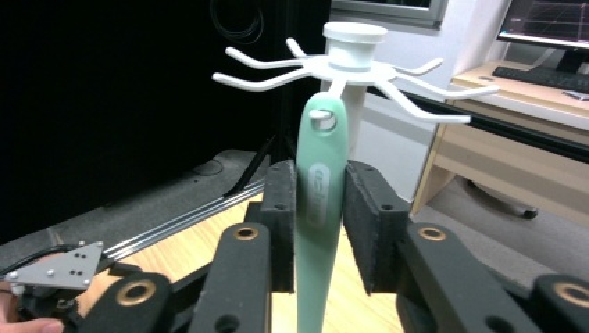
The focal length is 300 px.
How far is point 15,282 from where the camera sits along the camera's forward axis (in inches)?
11.86

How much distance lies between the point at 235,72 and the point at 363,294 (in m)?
1.348

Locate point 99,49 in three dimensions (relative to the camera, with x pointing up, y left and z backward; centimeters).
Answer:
(42.5, 70.6, -108.6)

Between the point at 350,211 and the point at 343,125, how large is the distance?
1.08 inches

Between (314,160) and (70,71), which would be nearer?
(314,160)

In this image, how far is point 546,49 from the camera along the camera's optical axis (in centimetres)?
147.8

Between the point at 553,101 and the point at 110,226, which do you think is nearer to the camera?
the point at 553,101

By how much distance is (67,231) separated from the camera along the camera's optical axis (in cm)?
133.1

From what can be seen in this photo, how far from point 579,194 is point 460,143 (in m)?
0.434

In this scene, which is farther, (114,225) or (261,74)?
(261,74)

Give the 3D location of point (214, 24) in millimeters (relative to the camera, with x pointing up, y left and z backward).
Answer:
(643, 359, -1361)

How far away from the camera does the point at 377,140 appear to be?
1.576 meters

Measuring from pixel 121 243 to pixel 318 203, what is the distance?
143.3 cm

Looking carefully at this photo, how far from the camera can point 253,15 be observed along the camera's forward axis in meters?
1.457

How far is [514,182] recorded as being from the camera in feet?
4.011

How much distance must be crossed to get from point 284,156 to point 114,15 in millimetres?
974

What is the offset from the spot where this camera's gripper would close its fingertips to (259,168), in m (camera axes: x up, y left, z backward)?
(-0.010, 0.234, -1.846)

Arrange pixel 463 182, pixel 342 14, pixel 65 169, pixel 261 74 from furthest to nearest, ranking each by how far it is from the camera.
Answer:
pixel 463 182, pixel 261 74, pixel 342 14, pixel 65 169

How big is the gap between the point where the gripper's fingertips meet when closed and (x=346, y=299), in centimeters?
45.1

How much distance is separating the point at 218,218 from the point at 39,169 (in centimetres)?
93.2

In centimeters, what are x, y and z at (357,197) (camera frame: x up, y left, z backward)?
(-0.9, -1.9, -8.8)

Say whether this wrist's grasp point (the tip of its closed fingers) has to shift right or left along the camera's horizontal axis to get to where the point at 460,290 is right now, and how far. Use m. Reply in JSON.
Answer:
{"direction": "right", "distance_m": 0.020}

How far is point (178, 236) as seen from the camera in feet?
1.967

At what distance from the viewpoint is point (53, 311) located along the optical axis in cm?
33.6

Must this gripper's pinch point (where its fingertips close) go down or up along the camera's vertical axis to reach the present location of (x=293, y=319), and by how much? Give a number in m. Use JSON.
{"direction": "down", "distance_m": 0.231}

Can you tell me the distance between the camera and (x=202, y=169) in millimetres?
1823

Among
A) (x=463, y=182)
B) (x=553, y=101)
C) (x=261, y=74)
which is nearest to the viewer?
(x=553, y=101)
